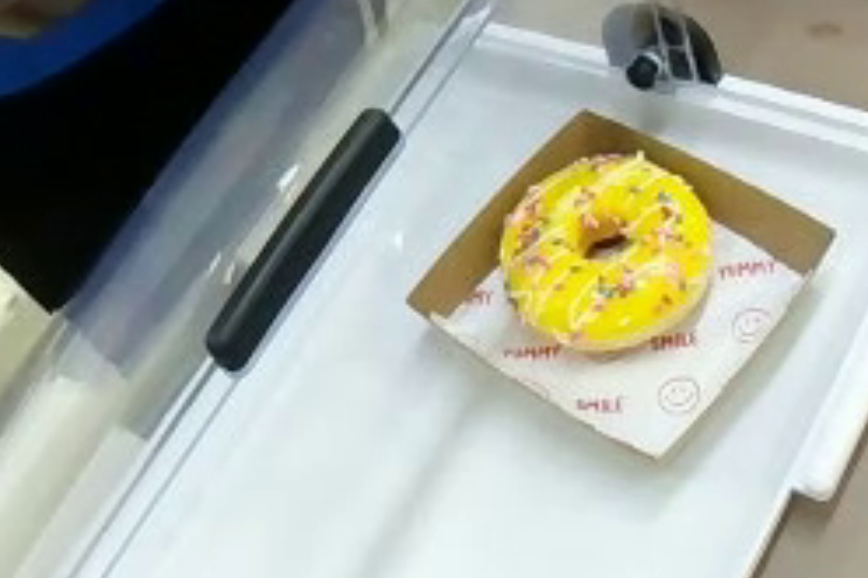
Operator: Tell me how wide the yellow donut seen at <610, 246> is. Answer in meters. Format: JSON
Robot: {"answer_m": 0.093}
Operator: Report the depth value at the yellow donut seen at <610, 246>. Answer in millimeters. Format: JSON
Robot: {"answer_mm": 547}
